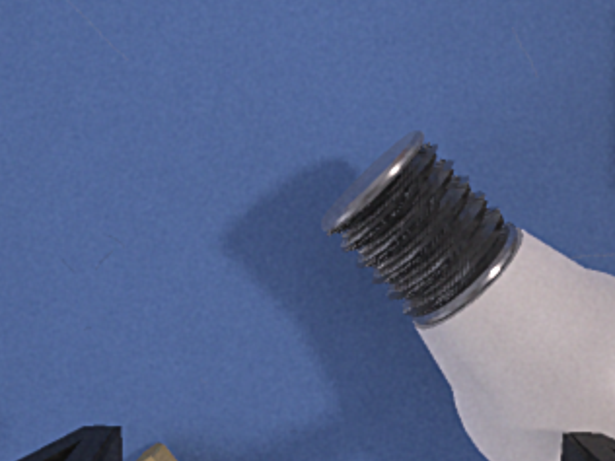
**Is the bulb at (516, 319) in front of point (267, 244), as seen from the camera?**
Yes

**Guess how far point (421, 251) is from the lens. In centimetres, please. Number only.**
12.3

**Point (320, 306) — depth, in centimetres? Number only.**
15.6

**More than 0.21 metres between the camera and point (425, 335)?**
No

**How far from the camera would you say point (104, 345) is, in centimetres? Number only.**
15.8

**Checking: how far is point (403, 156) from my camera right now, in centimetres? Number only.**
12.0

